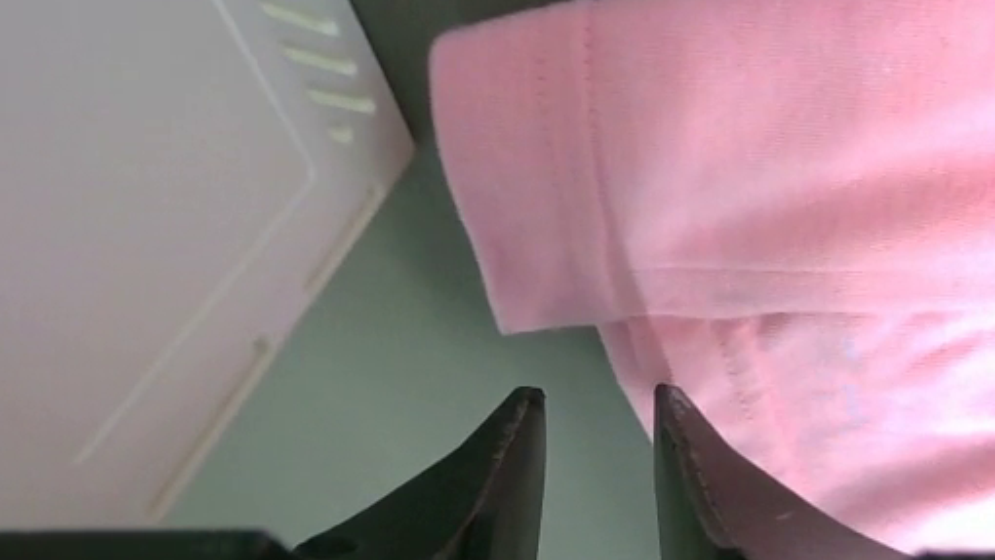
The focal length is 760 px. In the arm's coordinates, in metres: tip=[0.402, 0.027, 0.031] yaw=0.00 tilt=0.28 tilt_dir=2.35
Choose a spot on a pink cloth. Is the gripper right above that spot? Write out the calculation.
Pink cloth: at (875, 198)
Going straight down, the gripper lands at: (608, 363)
Offset right in the picture ≈ 0.040 m
Offset up in the picture ≈ 0.054 m
Picture right, in the arm's axes = (cos(yaw), sin(yaw)) = (cos(0.00), sin(0.00)) = (1.000, 0.000)
Picture up, in the arm's axes = (-sin(yaw), cos(yaw)) = (0.000, 1.000)
Move = offset right × picture right + offset up × picture up = 0.040 × (1.000, 0.000) + 0.054 × (0.000, 1.000) = (0.040, 0.054) m
New position = tip + move = (0.402, 0.027) + (0.040, 0.054) = (0.442, 0.081) m
Distance to move = √(0.040² + 0.054²) = 0.067 m
Lined up (within 0.02 m)? 0.067 ≥ 0.02, so no
